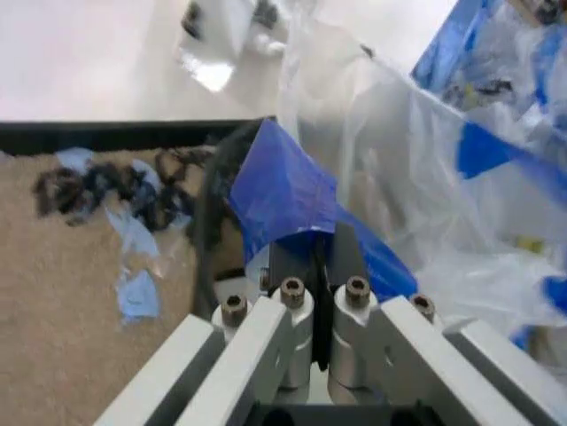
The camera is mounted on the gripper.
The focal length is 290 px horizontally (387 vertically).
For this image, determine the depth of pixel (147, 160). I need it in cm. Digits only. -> 52
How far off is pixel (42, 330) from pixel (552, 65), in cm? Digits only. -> 118
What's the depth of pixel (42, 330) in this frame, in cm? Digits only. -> 37
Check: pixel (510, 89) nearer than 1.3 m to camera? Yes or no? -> Yes
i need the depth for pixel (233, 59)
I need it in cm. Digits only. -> 40
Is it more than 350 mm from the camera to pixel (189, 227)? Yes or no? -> Yes
